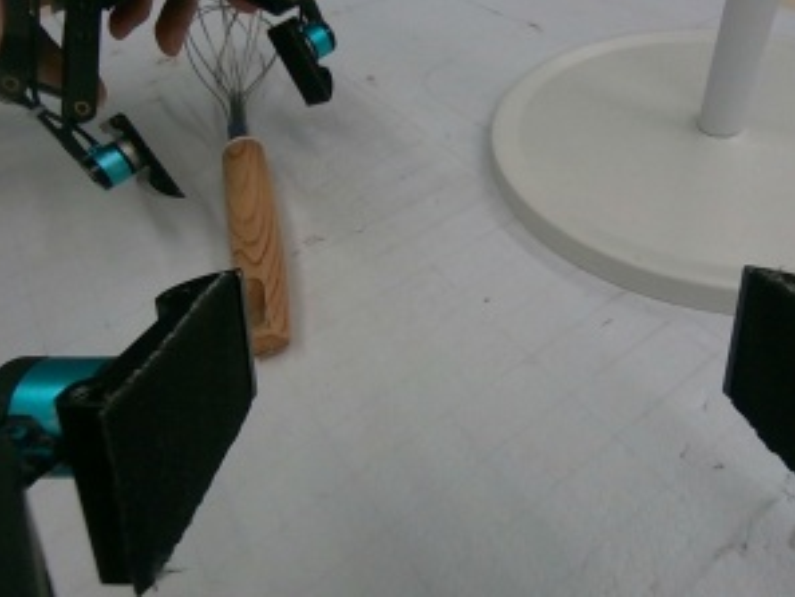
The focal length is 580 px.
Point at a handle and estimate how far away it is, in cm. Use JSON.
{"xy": [252, 218], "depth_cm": 23.8}
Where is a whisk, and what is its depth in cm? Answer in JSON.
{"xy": [234, 65], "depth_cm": 38.7}
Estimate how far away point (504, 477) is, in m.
0.172
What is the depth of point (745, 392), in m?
0.095
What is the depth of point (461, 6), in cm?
41.9
